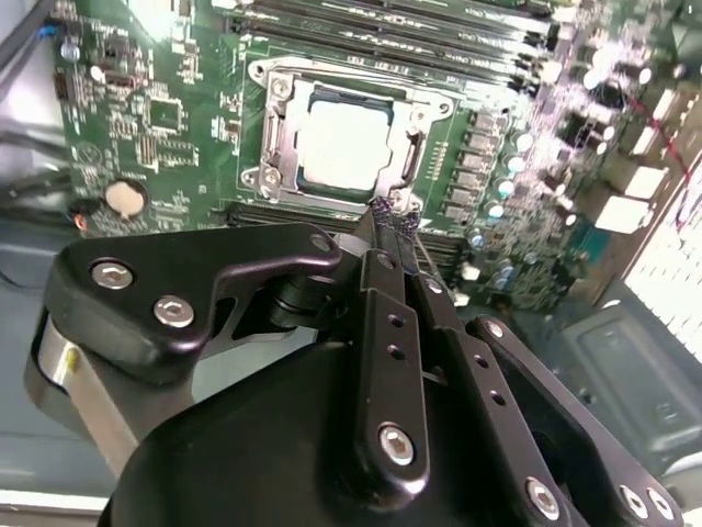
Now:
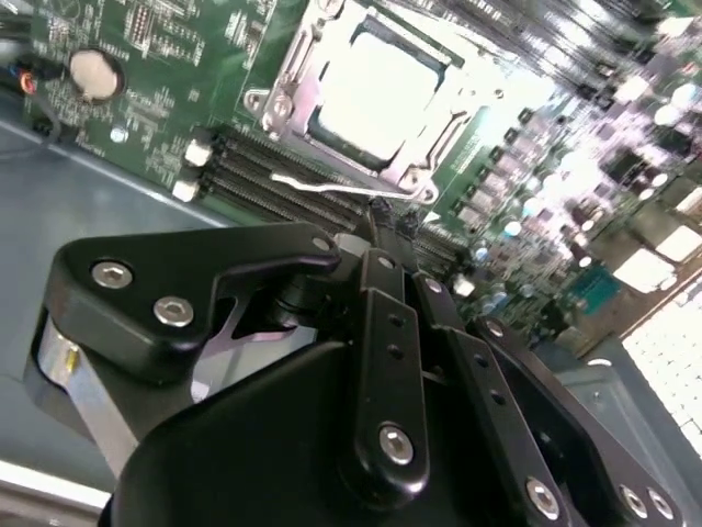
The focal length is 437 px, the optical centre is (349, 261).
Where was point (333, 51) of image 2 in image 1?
[298, 122]
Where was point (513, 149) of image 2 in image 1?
[473, 147]
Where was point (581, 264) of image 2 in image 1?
[568, 222]
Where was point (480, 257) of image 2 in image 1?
[478, 243]
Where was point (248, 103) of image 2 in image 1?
[245, 181]
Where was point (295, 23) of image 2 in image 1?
[262, 110]
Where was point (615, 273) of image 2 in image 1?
[597, 224]
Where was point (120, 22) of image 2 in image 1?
[132, 154]
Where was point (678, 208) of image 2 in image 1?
[635, 151]
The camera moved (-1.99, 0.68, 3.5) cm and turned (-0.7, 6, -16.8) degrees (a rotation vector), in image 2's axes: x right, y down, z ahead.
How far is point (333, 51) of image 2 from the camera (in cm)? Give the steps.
In image 1: (298, 122)
Lens distortion: small
Without the rotation = (298, 122) rotated by (0.7, -6, 16.8) degrees = (295, 99)
Shift in y = 99 - 51 = 48 px
Pixels from centre = 99 - 261 = -162 px
Depth = (focal length * move down - pixels from centre * move ahead) / shift = (437 * 0.68 - (-162) * 3.5) / 48 = (297.16 - (-567)) / 48 = 864.16 / 48 = 18.0 cm
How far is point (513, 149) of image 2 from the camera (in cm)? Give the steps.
In image 1: (473, 147)
Lens distortion: small
Without the rotation = (473, 147) rotated by (0.7, -6, 16.8) degrees = (453, 178)
Shift in x = 453 - 513 = -60 px
Pixels from centre = 453 - 349 = 104 px
Depth = (focal length * move right - pixels from centre * move ahead) / shift = (437 * (-1.99) - 104 * 3.5) / (-60) = (-869.63 - 364) / (-60) = -1233.63 / (-60) = 20.6 cm
